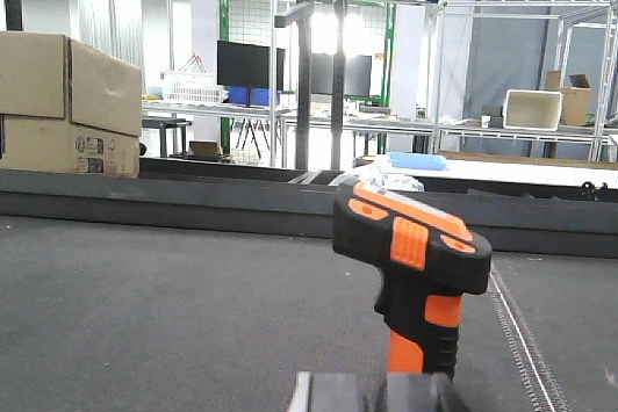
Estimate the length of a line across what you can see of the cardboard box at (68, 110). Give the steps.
True size ≈ 21.2 cm
Opposite edges: (65, 172), (73, 41)
Apparent size = √((73 - 65)² + (172 - 41)²) = 131 px
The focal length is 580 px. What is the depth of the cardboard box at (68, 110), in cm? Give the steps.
Depth = focal length · true size / apparent size = 580 · 21.2 / 131 = 93.9 cm
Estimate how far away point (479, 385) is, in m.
0.503
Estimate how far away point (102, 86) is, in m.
1.043
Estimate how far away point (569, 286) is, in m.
0.780
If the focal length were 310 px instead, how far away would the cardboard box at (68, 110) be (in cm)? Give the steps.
Depth = focal length · true size / apparent size = 310 · 21.2 / 131 = 50.2 cm
